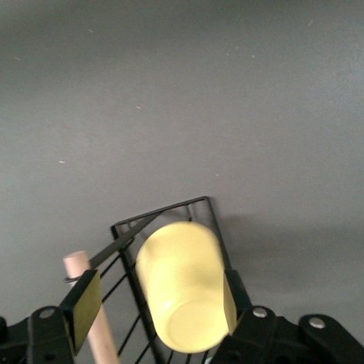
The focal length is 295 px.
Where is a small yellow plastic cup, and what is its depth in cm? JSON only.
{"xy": [183, 288], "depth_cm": 20.1}
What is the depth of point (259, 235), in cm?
33.6
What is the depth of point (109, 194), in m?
0.378
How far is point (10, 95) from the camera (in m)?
0.395
